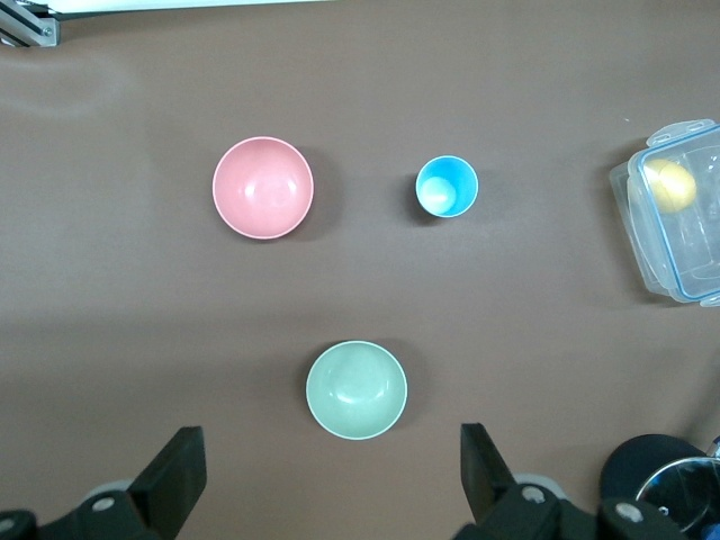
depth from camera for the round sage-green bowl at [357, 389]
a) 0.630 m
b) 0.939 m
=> a)
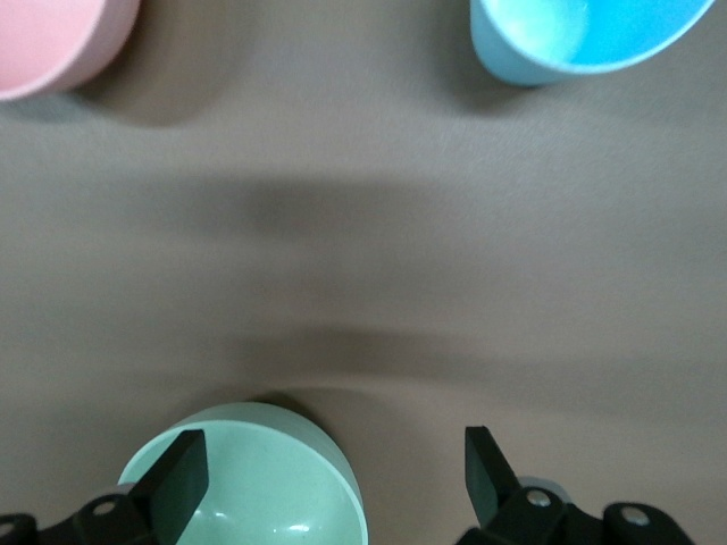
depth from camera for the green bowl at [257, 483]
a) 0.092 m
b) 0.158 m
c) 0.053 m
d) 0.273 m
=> d)
